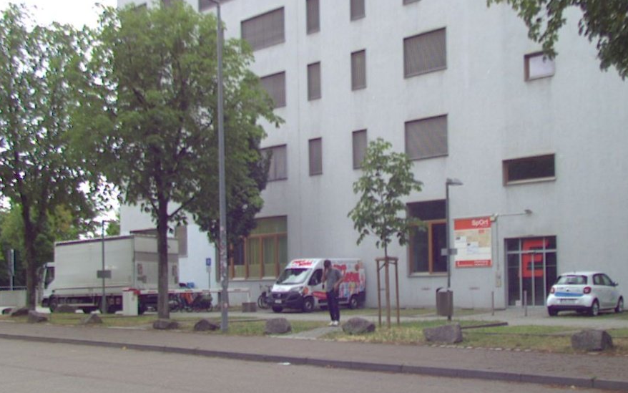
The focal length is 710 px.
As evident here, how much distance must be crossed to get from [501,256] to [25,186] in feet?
63.9

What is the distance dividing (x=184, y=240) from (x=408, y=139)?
1688 centimetres

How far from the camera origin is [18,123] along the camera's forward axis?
24.6m

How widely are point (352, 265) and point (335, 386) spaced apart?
25147mm

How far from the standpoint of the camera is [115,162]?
23.8 m

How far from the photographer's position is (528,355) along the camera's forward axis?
11.2 metres

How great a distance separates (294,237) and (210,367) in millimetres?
26727

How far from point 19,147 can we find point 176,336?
11577 millimetres

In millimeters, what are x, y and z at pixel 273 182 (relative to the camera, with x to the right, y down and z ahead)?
(-2233, -705, 39890)

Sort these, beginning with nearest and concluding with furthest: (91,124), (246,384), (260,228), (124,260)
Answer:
1. (246,384)
2. (91,124)
3. (124,260)
4. (260,228)

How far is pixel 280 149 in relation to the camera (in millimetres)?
39951

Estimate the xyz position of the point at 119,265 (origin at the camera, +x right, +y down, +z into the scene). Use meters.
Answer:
(-8.64, 2.97, 31.61)

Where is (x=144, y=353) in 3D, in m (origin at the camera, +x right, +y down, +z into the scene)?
(-3.49, 3.13, 14.40)

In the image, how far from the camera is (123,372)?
11422 mm

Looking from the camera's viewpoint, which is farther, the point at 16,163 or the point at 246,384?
the point at 16,163

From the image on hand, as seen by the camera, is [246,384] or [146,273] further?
[146,273]

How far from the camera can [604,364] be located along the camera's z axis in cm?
989

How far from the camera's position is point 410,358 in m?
11.5

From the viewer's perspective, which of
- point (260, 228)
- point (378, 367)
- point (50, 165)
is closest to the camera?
point (378, 367)

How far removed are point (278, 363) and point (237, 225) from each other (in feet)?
81.0

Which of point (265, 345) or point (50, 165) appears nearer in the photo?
point (265, 345)

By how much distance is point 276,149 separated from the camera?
40.1m

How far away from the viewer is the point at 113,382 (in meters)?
10.3
